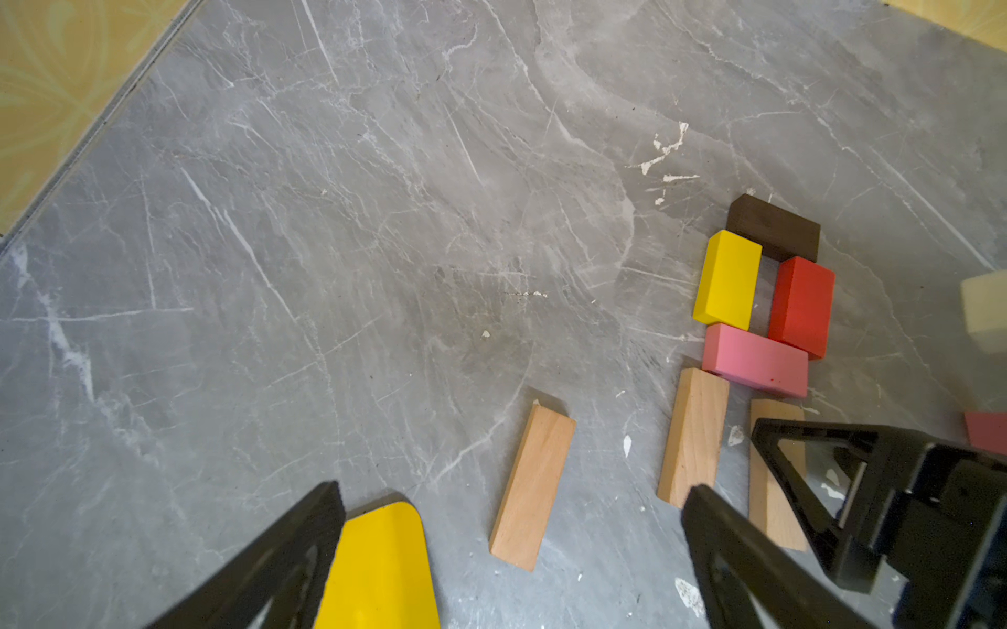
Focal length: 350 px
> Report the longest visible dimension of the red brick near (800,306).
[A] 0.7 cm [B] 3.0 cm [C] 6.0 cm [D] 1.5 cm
[C]
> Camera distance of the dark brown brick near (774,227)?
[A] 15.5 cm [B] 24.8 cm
[B]
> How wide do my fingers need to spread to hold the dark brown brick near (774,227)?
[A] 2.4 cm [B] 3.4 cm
[B]
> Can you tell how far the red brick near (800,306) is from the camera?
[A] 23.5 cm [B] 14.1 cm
[A]
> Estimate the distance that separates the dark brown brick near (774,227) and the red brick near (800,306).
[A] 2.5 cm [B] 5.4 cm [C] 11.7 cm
[B]
